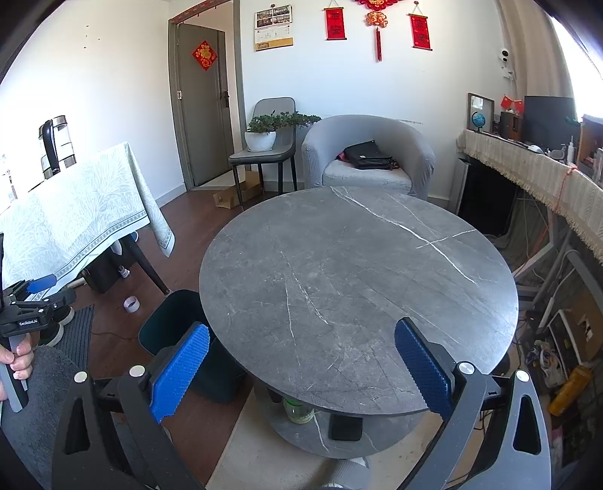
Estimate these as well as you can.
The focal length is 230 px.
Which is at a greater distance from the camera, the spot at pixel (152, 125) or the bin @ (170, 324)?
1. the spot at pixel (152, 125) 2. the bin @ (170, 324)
1

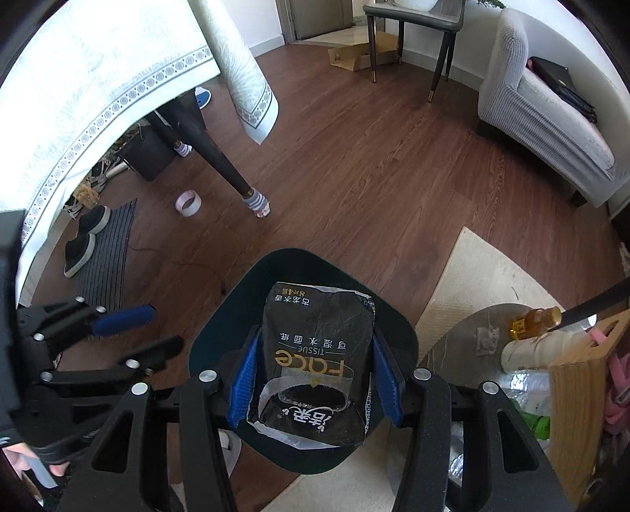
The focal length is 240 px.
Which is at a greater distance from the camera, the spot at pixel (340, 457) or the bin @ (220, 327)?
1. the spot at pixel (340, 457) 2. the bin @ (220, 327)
2

